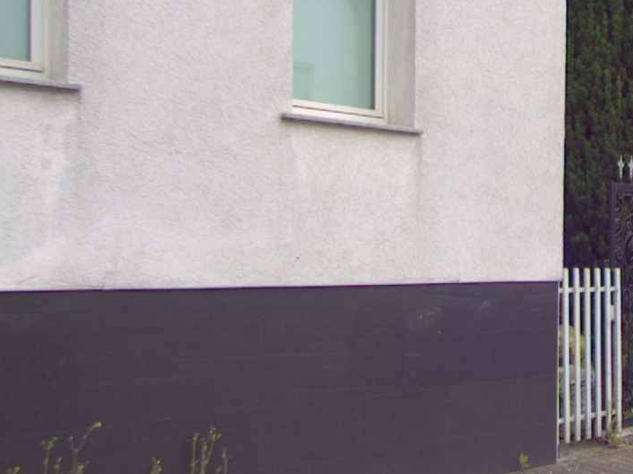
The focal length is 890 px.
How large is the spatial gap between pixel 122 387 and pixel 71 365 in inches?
9.5

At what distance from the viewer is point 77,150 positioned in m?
4.20

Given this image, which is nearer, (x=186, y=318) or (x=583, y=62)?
(x=186, y=318)

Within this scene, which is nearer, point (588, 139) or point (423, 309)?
point (423, 309)

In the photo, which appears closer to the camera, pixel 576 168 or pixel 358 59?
pixel 358 59

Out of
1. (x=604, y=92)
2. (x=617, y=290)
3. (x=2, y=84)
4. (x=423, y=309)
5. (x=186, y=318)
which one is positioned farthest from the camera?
(x=604, y=92)

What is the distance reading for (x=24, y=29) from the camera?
4.39 m

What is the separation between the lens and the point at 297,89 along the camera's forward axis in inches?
198

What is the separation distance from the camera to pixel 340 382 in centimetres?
484

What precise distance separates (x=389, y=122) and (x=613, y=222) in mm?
2486

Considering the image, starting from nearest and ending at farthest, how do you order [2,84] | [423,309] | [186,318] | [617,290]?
[2,84], [186,318], [423,309], [617,290]

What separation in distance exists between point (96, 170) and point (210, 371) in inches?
40.5

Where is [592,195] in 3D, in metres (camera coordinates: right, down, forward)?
(2.20, -0.32, 6.87)

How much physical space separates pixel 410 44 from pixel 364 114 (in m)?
0.47

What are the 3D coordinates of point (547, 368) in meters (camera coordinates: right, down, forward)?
(1.47, 0.81, 5.55)

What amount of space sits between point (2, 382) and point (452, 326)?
2354 mm

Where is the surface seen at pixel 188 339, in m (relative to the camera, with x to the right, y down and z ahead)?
(-0.57, 0.46, 4.39)

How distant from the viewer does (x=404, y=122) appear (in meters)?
4.97

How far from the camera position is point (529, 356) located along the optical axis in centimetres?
547

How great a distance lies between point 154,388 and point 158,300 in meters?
0.38

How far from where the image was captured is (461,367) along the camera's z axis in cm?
519

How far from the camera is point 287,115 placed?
15.3 ft

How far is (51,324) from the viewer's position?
410 cm
